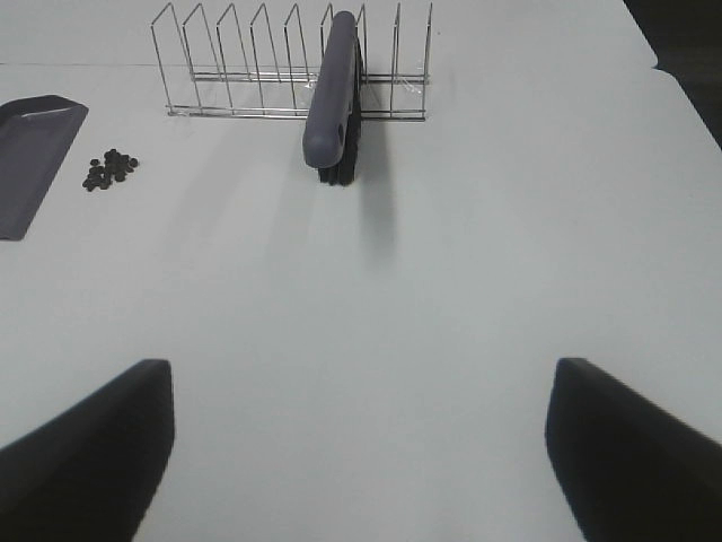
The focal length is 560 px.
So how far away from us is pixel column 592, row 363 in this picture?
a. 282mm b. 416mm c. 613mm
b. 416mm

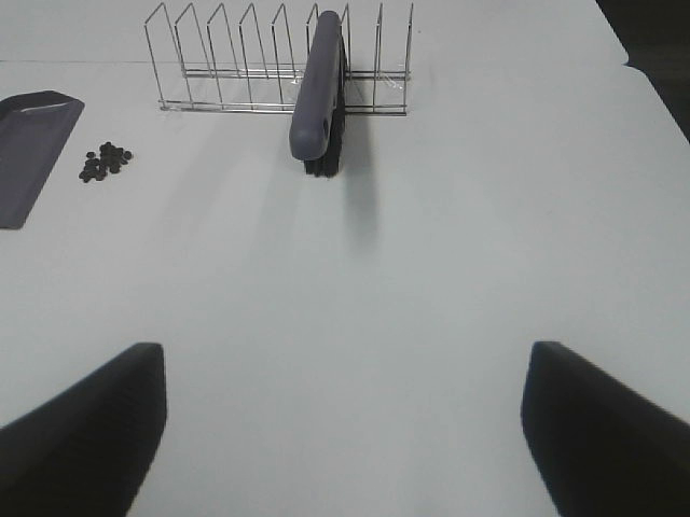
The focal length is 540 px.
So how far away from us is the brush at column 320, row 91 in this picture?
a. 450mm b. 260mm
a. 450mm

